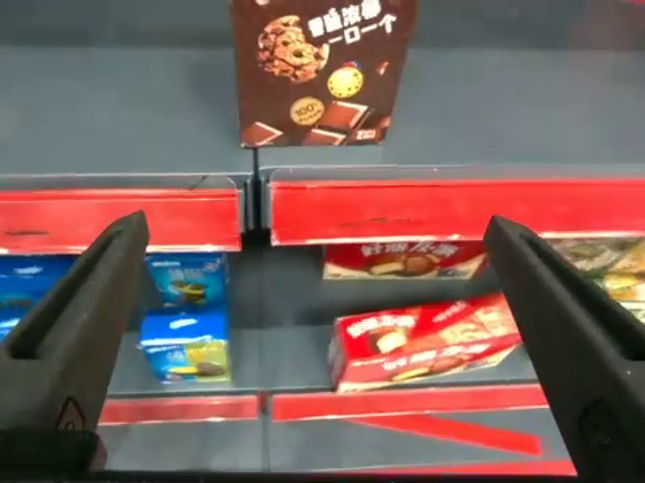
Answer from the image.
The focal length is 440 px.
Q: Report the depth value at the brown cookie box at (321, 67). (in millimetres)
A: ~248 mm
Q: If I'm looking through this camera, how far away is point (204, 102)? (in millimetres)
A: ~301 mm
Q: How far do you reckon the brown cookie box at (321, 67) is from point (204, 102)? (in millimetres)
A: ~98 mm
